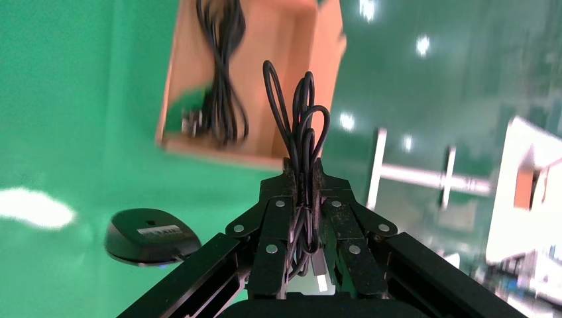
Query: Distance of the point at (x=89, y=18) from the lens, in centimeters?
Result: 30.9 centimeters
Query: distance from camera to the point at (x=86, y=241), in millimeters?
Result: 322 millimeters
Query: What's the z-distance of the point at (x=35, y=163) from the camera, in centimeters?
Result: 29.0 centimeters
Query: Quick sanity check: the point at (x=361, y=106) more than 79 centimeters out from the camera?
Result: no
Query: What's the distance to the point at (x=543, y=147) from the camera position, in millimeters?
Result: 1245 millimeters
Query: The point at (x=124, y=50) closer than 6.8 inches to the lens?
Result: no
